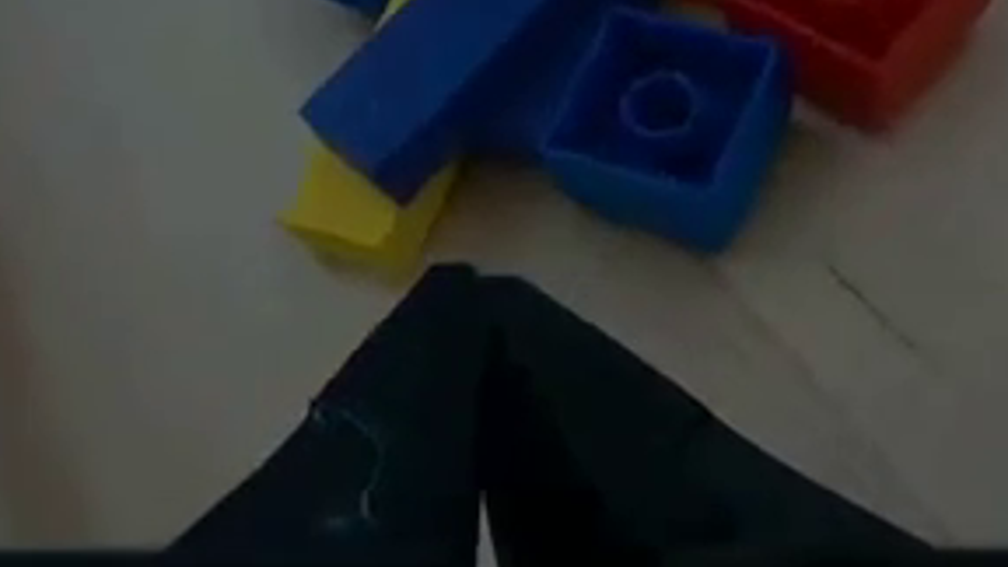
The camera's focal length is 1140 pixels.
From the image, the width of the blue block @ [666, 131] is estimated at 35 mm.
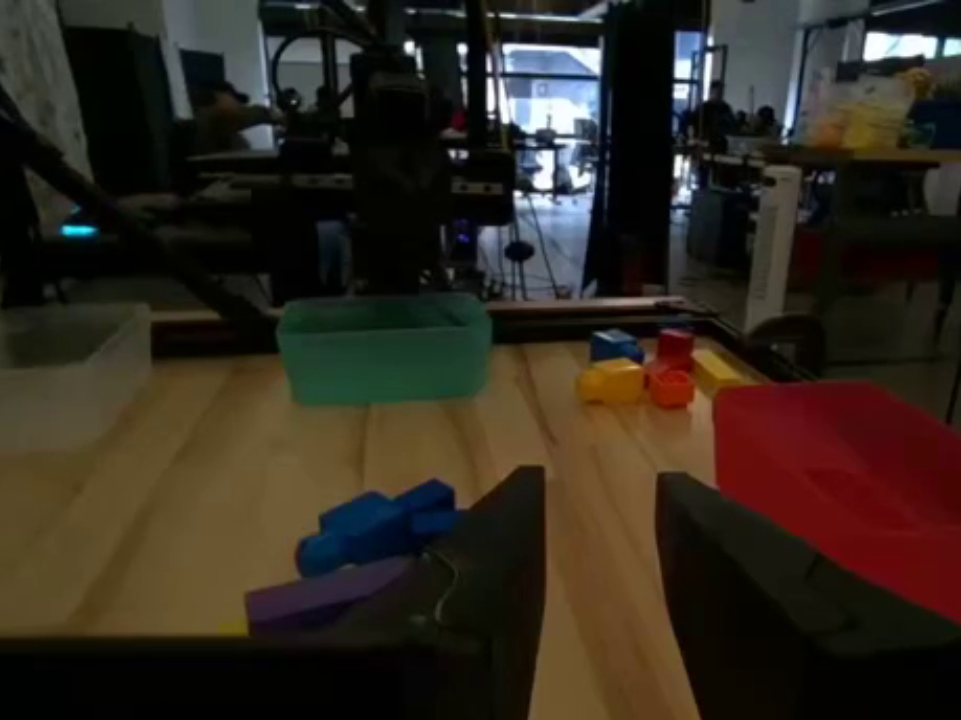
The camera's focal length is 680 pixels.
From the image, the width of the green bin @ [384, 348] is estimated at 172 mm.
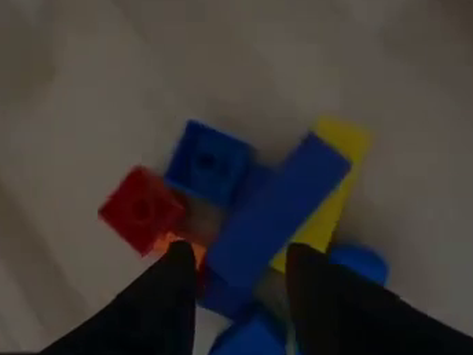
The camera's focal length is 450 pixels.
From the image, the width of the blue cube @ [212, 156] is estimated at 33 mm.
